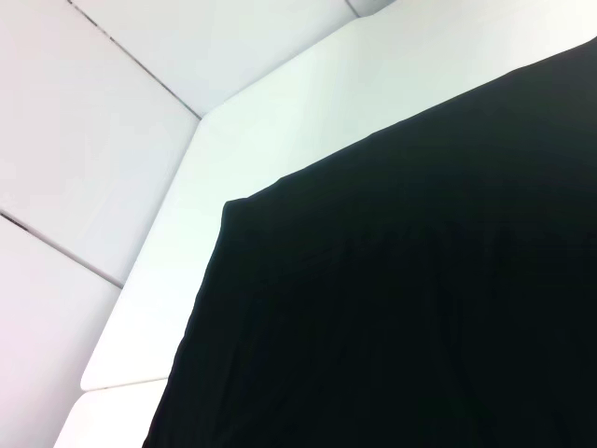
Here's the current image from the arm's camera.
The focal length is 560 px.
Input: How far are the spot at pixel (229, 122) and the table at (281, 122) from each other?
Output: roughly 7.0 inches
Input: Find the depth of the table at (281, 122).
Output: roughly 34.1 inches
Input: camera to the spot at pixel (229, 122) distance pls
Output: roughly 39.8 inches
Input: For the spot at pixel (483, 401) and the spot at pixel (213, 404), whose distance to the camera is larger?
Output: the spot at pixel (213, 404)
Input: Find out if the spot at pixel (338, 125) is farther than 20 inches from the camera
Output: yep
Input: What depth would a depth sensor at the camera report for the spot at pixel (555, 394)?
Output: roughly 13.8 inches
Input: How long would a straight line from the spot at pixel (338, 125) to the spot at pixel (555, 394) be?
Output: roughly 18.4 inches
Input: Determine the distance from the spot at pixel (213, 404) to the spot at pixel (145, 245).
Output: roughly 17.3 inches
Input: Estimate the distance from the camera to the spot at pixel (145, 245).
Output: roughly 37.6 inches
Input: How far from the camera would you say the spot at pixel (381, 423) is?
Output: roughly 16.8 inches
